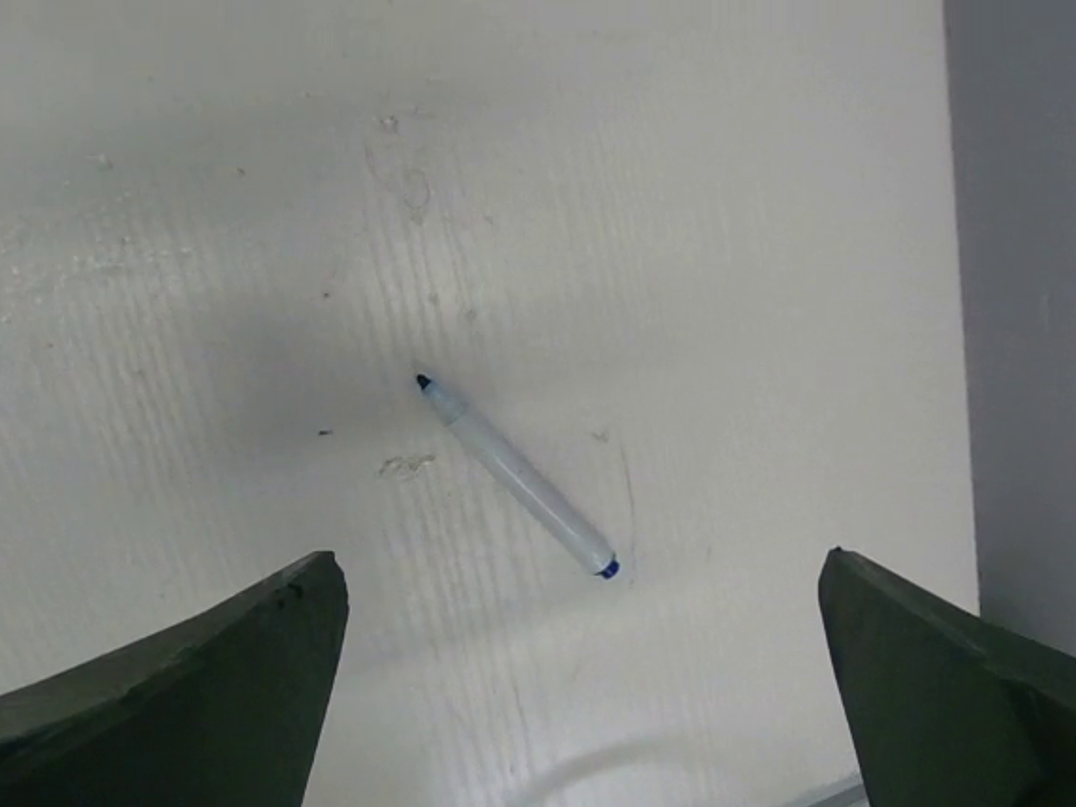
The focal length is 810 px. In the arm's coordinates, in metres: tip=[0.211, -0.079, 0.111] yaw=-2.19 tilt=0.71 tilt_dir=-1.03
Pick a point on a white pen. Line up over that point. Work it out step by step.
White pen: at (471, 427)
Spot straight below the gripper: (478, 441)
Error right in the image ≈ -0.002 m
Error up in the image ≈ 0.004 m
Image right, in the arm's axes = (cos(yaw), sin(yaw)) = (cos(-2.19), sin(-2.19)) = (-0.580, -0.814)
Image up, in the arm's axes = (-sin(yaw), cos(yaw)) = (0.814, -0.580)
Move = error right × image right + error up × image up = -0.002 × (-0.580, -0.814) + 0.004 × (0.814, -0.580) = (0.004, -0.001) m
Target = tip + move = (0.211, -0.079) + (0.004, -0.001) = (0.215, -0.080) m
Length of the move = √(0.004² + (-0.001)²) = 0.004 m
Lined up before the move (within 0.02 m)? 0.004 < 0.02, so yes
